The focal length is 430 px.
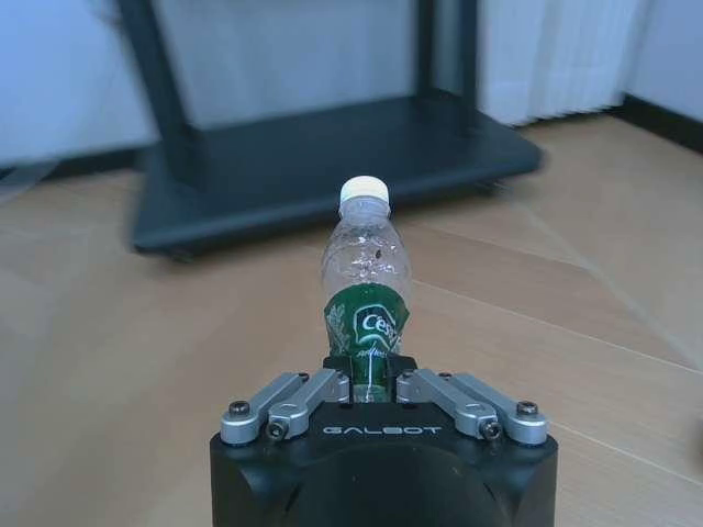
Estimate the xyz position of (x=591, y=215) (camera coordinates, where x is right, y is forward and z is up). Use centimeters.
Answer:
(42.4, 74.1, 9.0)

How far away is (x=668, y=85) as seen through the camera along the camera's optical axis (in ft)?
3.04

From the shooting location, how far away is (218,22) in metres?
0.88

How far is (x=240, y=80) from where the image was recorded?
0.95 m

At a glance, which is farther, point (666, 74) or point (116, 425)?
point (666, 74)

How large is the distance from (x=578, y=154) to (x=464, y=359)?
2.118 ft

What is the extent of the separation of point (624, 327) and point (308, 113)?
762mm

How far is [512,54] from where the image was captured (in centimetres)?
90.1

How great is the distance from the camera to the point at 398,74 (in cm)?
102.9

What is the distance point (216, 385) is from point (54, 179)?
2.523ft

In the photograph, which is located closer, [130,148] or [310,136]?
[310,136]

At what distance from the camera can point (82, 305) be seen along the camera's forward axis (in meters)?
0.65

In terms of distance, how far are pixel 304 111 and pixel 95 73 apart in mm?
440

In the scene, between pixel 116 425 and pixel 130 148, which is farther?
pixel 130 148

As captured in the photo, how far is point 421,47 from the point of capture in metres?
0.91

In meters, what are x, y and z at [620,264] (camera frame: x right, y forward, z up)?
(0.409, 0.639, 0.006)

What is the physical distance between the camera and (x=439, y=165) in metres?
0.73

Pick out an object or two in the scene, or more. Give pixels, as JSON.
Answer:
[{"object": "bottle", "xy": [366, 286]}]
